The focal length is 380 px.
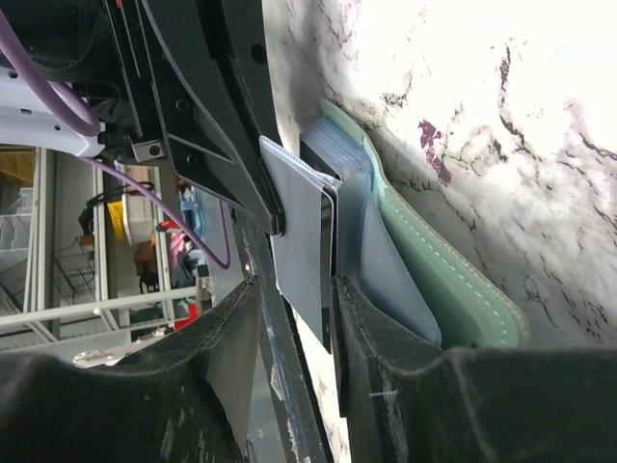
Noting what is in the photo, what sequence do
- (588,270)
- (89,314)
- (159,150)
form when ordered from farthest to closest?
(89,314) → (159,150) → (588,270)

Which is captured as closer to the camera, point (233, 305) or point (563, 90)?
point (563, 90)

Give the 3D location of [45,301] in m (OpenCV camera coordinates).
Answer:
(-1.386, 0.350, 1.947)

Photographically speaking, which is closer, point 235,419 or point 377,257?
point 235,419

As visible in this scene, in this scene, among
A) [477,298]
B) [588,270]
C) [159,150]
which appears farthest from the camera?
[159,150]

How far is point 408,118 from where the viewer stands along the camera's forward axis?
0.139m

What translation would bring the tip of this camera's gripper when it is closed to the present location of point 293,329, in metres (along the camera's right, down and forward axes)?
(-0.010, 0.062, 0.174)

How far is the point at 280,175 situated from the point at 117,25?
0.104 meters

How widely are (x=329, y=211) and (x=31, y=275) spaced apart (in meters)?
2.366

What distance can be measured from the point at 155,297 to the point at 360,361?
7.126ft

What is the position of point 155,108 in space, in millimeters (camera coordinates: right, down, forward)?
(-82, -66, 197)

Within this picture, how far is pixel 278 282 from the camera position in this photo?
209 millimetres

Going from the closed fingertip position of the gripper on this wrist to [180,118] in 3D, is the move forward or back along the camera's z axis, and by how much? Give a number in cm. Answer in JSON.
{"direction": "forward", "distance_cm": 4.3}

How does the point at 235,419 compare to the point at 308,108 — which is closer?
the point at 235,419

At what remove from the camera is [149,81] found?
0.189m

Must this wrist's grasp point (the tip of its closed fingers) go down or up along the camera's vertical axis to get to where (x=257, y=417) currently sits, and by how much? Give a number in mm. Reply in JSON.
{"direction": "down", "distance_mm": 228}

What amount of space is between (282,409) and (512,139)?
0.340m

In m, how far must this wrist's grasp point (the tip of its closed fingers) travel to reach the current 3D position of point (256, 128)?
0.073

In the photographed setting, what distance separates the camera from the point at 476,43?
0.348ft

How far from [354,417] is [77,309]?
2203 mm

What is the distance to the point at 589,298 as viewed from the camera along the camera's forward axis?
0.281 feet

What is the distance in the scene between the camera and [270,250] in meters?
0.361

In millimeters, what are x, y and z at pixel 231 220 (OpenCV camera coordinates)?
(-106, -19, 505)

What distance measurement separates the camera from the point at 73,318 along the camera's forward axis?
83.18 inches

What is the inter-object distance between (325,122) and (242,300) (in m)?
0.103

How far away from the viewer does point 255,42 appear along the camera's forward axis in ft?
0.565

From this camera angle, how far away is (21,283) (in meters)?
2.083
